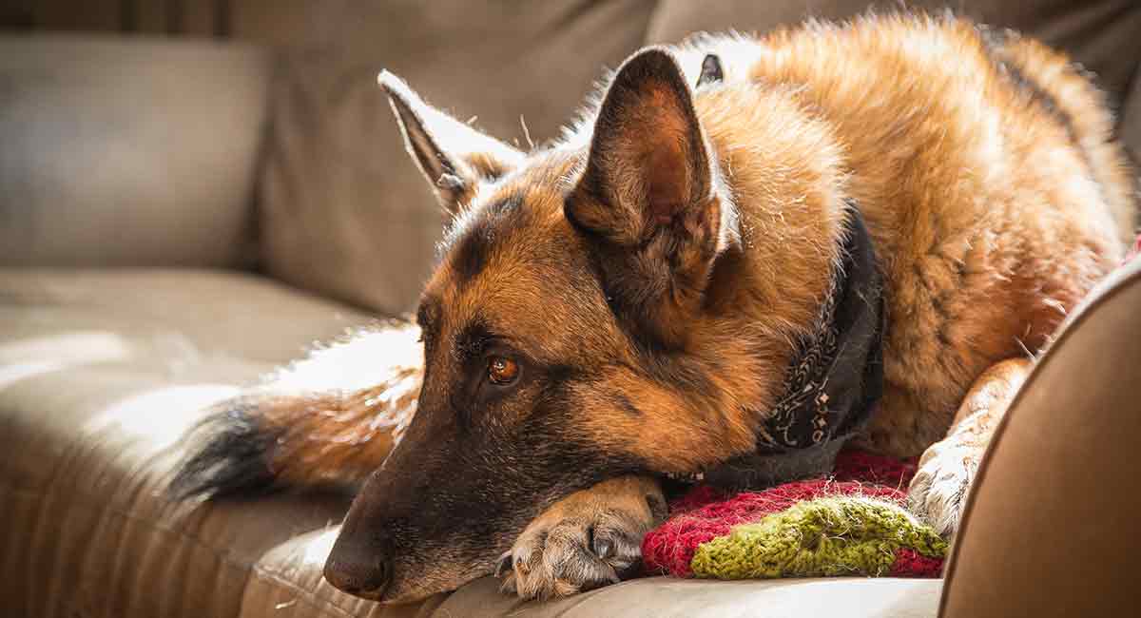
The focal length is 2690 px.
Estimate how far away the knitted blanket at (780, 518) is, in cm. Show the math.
Endpoints: (644, 545), (948, 543)
True span ≈ 16.7 cm
Span in pixels = √((948 − 644)² + (545 − 543)²) = 304 px
Depth = focal length × true span / span in pixels = 2690 × 16.7 / 304 = 147.8 cm
